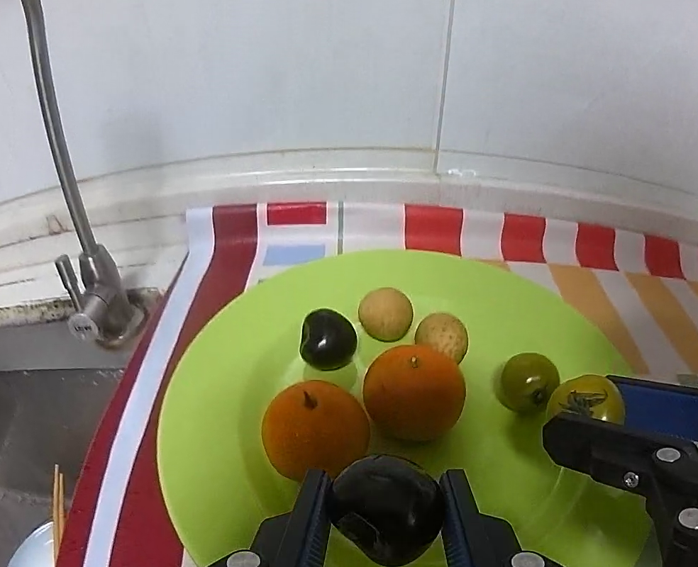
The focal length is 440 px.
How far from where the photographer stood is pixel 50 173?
28.9cm

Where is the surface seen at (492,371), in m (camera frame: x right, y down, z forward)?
(0.070, 0.042, 0.201)

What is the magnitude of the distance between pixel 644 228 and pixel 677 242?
0.144 ft

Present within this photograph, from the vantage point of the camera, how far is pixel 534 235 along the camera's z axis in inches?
11.93

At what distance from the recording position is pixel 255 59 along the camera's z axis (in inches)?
10.12

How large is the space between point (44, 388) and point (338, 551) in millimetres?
220

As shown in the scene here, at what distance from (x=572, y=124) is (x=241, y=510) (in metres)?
0.32

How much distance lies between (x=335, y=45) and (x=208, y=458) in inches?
9.74

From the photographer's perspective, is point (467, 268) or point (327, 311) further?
point (467, 268)

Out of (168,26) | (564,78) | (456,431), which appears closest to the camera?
(456,431)

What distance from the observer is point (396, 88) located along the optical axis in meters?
0.27

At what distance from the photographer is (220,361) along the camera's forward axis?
193 mm

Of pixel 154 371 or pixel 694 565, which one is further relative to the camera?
pixel 154 371

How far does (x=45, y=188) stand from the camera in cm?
29.6

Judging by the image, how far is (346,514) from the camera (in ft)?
0.30

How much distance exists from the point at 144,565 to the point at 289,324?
133mm

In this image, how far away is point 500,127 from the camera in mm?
286

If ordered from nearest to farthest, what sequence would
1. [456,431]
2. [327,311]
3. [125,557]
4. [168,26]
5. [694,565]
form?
[694,565]
[125,557]
[456,431]
[327,311]
[168,26]

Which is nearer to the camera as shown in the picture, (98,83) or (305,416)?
(305,416)

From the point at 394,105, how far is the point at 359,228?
9.0cm

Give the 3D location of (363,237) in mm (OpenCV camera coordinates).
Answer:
(10, -32, 304)

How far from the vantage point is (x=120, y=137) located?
0.28m

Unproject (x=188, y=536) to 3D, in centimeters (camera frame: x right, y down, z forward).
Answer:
(-5.7, 8.2, 12.2)
